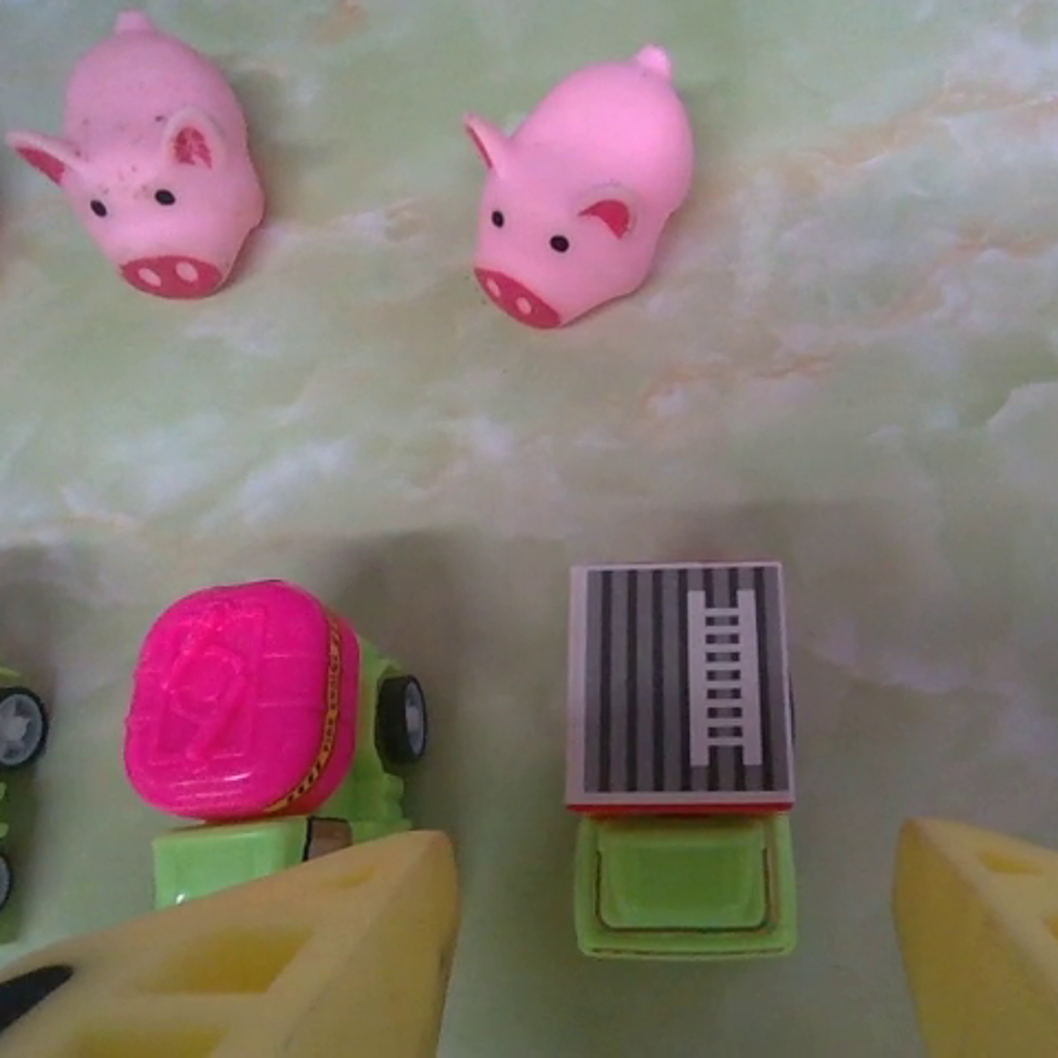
If the grey striped-top toy at pixel (679,708) were nudged slightly rightward in the image, would it get farther sideways from the pink-topped toy at pixel (236,708)?
[A] yes
[B] no
Answer:
A
Two claims: the pink-topped toy at pixel (236,708) is to the left of the grey striped-top toy at pixel (679,708), or the pink-topped toy at pixel (236,708) is to the right of the grey striped-top toy at pixel (679,708), from the camera's view. Which direction appears in the false claim: right or left?
[A] left
[B] right
Answer:
B
